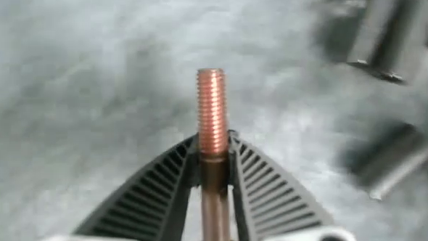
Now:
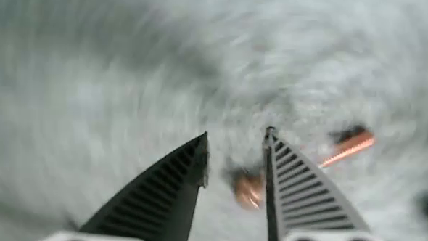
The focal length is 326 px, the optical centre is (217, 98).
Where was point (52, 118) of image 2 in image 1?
out of view
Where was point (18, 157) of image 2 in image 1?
out of view
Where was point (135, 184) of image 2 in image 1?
on the gripper
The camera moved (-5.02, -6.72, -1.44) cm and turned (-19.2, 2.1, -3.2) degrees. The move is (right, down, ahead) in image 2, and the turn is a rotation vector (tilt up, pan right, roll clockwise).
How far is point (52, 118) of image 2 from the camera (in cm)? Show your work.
Same point in image 1: out of view, so can't triangulate
Depth by eye ≈ 17.1 cm
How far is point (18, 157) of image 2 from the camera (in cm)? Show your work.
Same point in image 1: out of view, so can't triangulate
Depth by eye ≈ 18.0 cm
